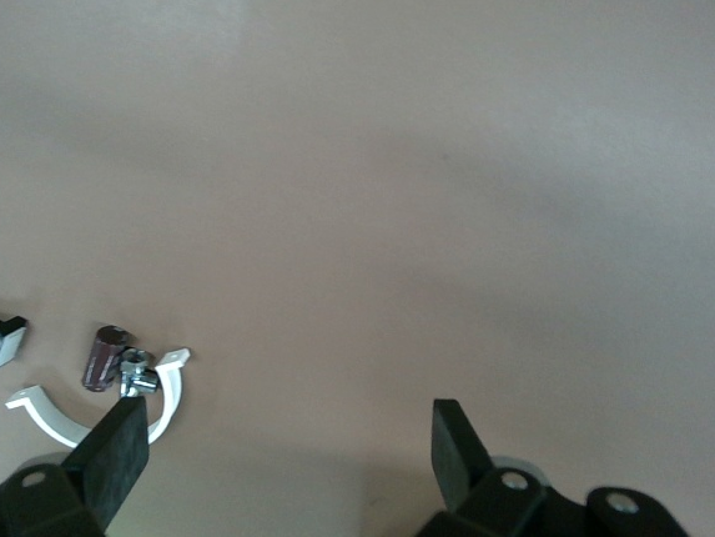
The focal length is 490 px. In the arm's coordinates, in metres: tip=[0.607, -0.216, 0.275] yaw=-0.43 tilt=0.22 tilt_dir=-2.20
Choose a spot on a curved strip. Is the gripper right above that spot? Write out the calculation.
Curved strip: at (31, 399)
Going straight down, the gripper lands at: (320, 219)
Gap right in the image ≈ -0.301 m
Gap up in the image ≈ -0.184 m
Image right, in the arm's axes = (cos(yaw), sin(yaw)) = (cos(-0.43), sin(-0.43)) = (0.909, -0.417)
Image up, in the arm's axes = (-sin(yaw), cos(yaw)) = (0.417, 0.909)
Move = gap right × image right + gap up × image up = -0.301 × (0.909, -0.417) + (-0.184) × (0.417, 0.909) = (-0.350, -0.042) m
Goal = tip + move = (0.607, -0.216) + (-0.350, -0.042) = (0.257, -0.258) m
Length of the move = √((-0.350)² + (-0.042)²) = 0.353 m
Lined up (within 0.02 m)? 0.353 ≥ 0.02, so no
